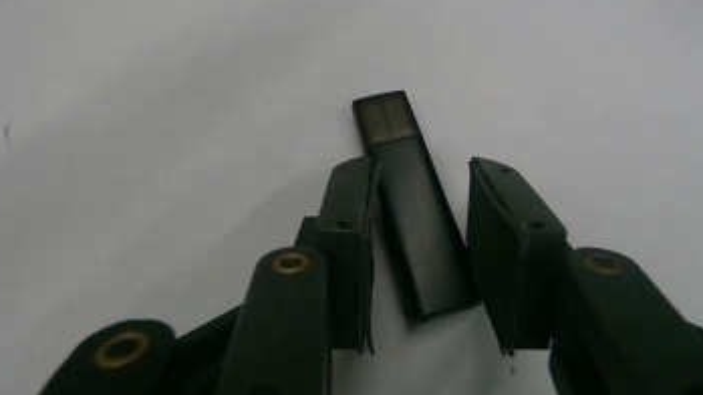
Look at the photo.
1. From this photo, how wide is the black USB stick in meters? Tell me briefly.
Probably around 0.014m.
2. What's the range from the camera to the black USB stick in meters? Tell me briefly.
About 0.093m from the camera.
